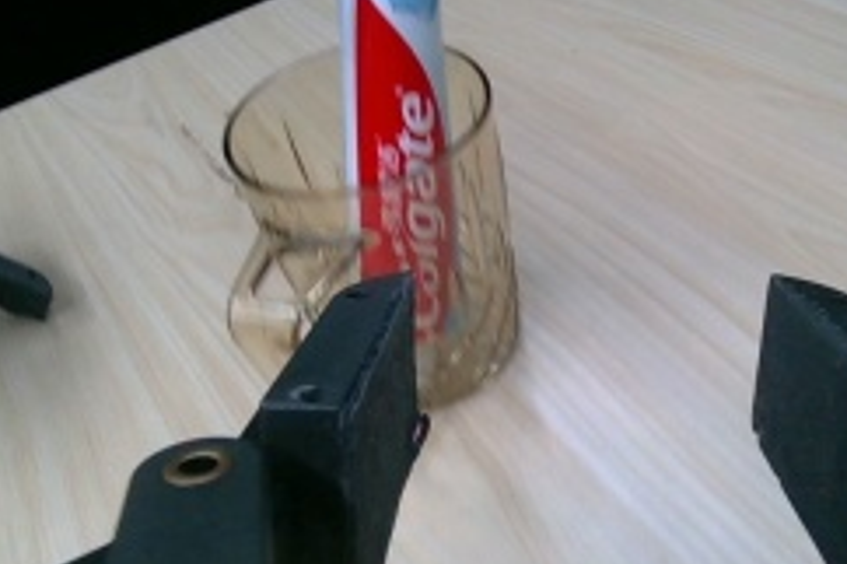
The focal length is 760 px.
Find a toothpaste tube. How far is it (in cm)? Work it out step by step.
Position in the image: (407, 141)
Edge pixels: (343, 97), (441, 94)
Span in pixels = sqrt((441 - 343)^2 + (97 - 94)^2) = 98 px
Physical span: about 2.7 cm
Depth = focal length * physical span / span in pixels = 760 * 2.7 / 98 = 20.9 cm
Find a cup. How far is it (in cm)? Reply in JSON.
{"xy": [285, 124], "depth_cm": 24.2}
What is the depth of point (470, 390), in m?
0.268
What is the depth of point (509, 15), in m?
0.460
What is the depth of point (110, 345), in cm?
30.7
